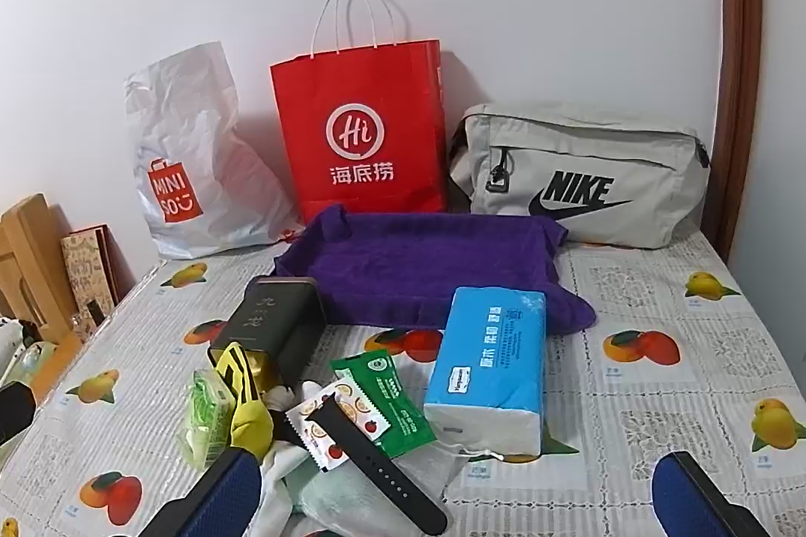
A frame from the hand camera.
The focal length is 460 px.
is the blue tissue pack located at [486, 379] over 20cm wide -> no
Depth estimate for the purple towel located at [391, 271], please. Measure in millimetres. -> Maybe 588mm.
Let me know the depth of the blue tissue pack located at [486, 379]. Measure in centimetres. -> Depth: 35.2cm.
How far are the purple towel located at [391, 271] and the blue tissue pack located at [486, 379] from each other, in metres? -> It comes to 0.280m.
